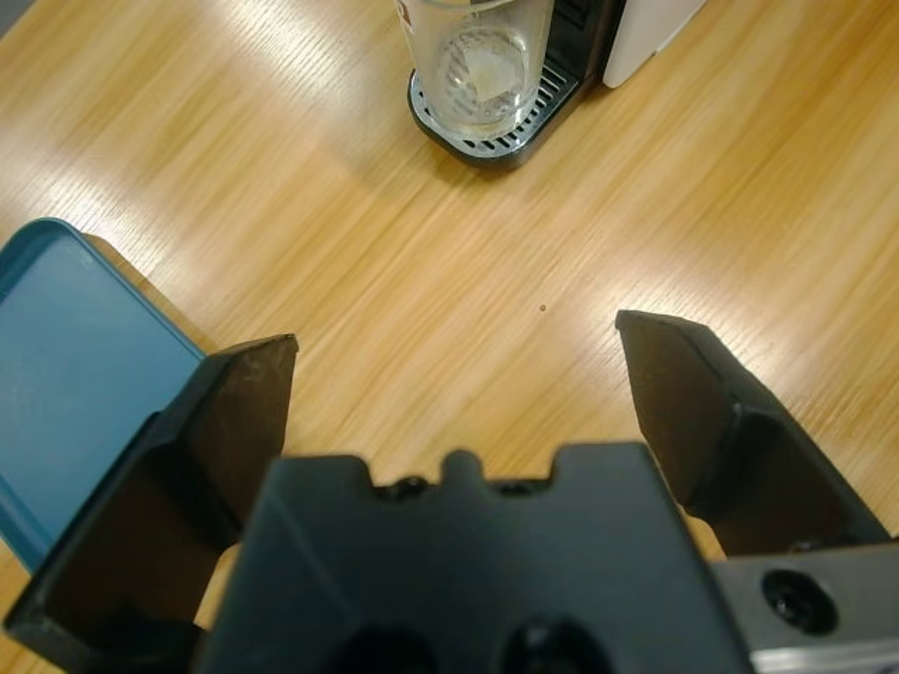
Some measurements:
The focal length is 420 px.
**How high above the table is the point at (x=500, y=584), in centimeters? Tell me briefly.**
Its height is 20.2 centimetres.

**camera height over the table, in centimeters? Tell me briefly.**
It's 24.7 centimetres up.

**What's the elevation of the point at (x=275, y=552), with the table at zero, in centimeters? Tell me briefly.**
Its height is 20.0 centimetres.

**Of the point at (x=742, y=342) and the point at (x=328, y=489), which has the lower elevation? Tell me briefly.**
The point at (x=742, y=342) is lower.

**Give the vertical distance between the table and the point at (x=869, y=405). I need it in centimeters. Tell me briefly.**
Its height is 0.0 centimetres.

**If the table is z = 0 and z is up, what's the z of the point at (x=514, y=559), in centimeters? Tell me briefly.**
Its height is 20.0 centimetres.

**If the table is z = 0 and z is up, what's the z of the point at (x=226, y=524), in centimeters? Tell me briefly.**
It's 16.4 centimetres up.

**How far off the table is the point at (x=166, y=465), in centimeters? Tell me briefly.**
Its height is 17.8 centimetres.

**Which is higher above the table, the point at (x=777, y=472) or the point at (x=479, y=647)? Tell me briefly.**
The point at (x=479, y=647) is higher.

